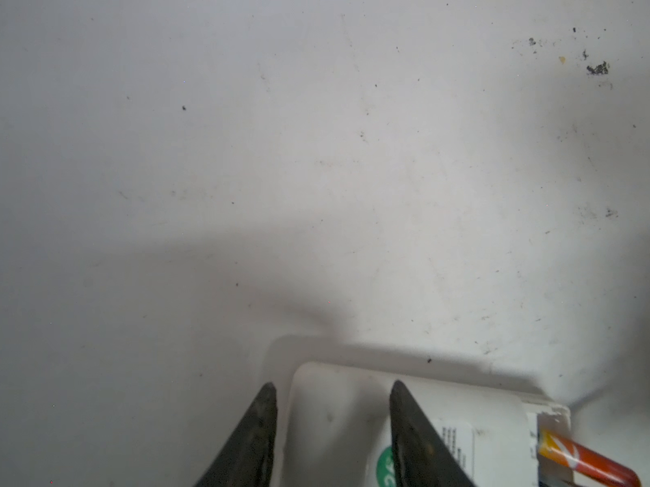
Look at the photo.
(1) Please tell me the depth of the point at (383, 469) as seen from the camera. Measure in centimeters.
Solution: Approximately 9.3 cm
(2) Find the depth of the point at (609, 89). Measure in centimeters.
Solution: Approximately 19.7 cm
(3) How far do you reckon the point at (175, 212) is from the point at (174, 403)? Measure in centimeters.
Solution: Approximately 6.8 cm
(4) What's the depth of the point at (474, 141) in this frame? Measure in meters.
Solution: Approximately 0.155 m
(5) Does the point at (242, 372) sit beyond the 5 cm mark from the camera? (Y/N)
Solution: Y
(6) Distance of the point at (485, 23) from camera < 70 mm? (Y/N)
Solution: N
